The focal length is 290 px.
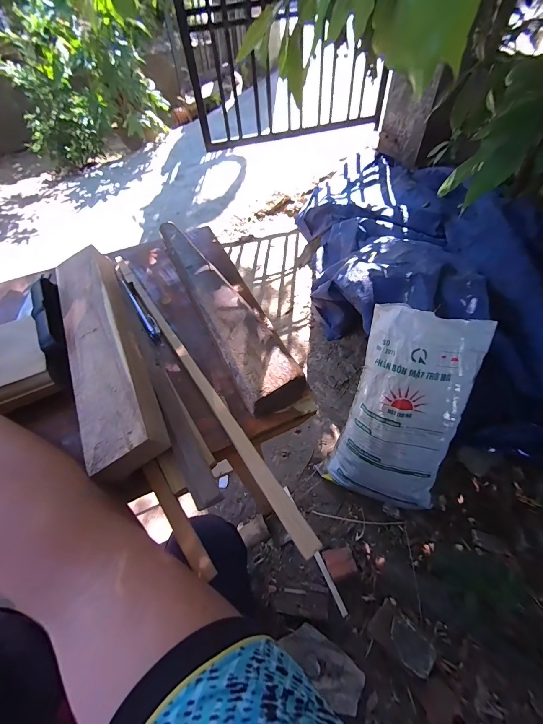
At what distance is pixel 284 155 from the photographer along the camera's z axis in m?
2.206

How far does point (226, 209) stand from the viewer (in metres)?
2.153

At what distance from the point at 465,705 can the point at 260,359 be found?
104.4 cm

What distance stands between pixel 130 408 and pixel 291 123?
7.329 feet

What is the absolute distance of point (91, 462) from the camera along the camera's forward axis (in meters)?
0.230

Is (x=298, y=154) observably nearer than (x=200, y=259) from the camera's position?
No

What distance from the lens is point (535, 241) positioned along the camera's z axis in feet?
3.812

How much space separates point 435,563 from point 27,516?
1.087 meters

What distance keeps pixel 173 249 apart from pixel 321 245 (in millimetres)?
1396

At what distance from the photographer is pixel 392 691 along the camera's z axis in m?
0.739

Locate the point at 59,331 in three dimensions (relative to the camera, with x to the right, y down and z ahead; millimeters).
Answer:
(-223, -32, 301)

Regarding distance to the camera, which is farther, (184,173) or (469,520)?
(184,173)

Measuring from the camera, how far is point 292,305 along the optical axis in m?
1.606

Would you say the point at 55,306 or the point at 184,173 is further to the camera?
the point at 184,173

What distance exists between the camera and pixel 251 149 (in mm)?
2329

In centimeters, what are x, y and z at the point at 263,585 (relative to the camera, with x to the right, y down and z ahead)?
(-2.5, 69.6, 89.0)

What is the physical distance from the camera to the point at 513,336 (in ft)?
3.138

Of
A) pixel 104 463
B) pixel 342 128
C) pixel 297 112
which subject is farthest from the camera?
pixel 342 128

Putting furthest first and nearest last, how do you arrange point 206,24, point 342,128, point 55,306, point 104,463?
point 342,128 > point 206,24 > point 55,306 > point 104,463

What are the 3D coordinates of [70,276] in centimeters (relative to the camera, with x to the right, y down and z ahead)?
(-25.1, -10.7, 35.7)

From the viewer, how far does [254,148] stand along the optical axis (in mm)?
2297

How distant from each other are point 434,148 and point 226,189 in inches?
56.08

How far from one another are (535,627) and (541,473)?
418 millimetres
